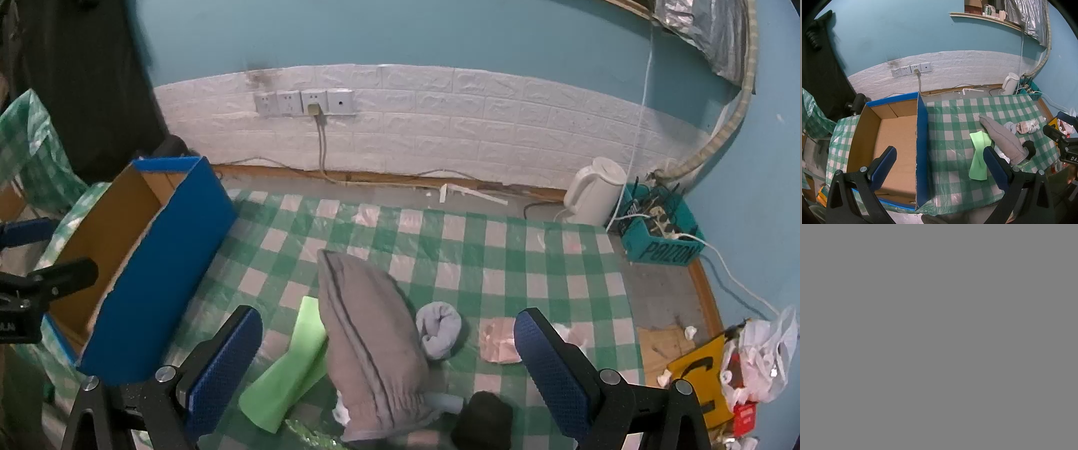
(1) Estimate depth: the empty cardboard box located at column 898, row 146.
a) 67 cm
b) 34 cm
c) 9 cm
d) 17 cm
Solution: b
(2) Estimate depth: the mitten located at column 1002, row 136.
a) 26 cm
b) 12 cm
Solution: a
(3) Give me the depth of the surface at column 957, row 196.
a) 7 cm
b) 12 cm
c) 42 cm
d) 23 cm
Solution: d
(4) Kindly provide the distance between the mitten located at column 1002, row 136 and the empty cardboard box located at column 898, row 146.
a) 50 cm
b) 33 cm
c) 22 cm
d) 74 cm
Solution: b
